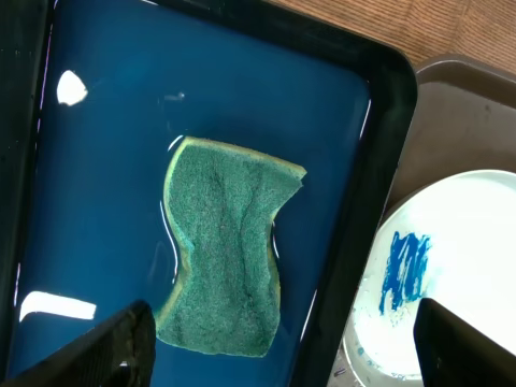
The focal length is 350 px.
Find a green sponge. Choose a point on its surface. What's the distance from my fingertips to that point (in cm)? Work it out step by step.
Where the fingertips would meet: at (282, 317), depth ≈ 9.5 cm
Green sponge: at (231, 184), depth ≈ 17.6 cm
Forward = object depth − fingertip depth = 17.6 − 9.5 = 8.1 cm
Right of the fingertips ≈ -2.6 cm
Down from the fingertips ≈ -3.9 cm
Total distance = √(forward² + right² + down²) = √(8.1² + (-2.6)² + (-3.9)²) = 9.4 cm
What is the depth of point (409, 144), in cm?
22.7
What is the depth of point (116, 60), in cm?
17.5
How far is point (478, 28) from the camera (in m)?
0.22
